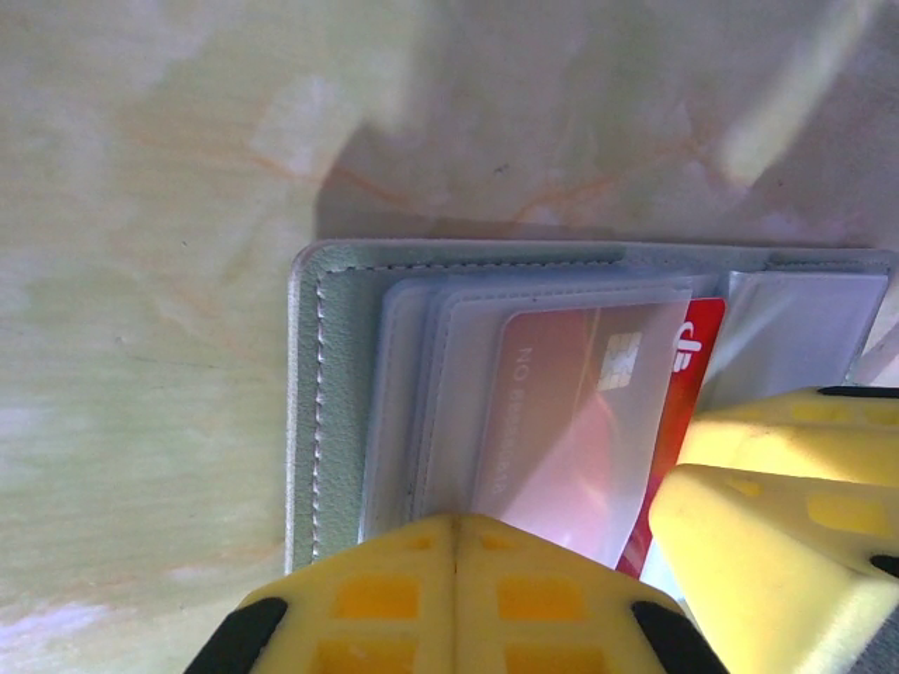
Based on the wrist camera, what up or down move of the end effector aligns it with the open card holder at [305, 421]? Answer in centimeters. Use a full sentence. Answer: Looking through the wrist camera, the vertical separation between the gripper's forward line and the open card holder at [305, 421] is 2.2 cm up.
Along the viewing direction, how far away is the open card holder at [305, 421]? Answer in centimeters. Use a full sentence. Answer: The camera is separated from the open card holder at [305, 421] by 8.0 cm.
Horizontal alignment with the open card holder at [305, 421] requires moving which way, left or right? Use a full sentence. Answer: Compared with the jaws, the open card holder at [305, 421] is off to the left.
